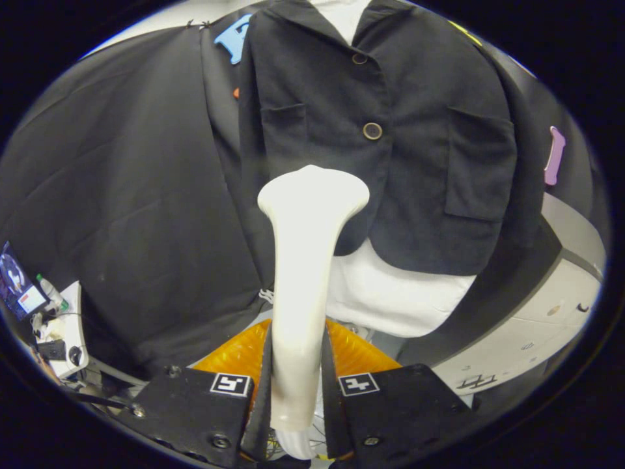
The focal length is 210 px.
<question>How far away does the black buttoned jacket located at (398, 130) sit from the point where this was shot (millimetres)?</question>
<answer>191 mm</answer>
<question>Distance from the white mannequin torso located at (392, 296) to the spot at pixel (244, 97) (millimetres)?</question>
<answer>477 mm</answer>
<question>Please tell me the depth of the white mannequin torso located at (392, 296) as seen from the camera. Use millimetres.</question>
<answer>300 mm</answer>
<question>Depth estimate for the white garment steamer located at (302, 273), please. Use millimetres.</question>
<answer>124 mm</answer>
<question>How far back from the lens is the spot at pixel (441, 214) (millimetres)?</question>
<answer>212 mm</answer>
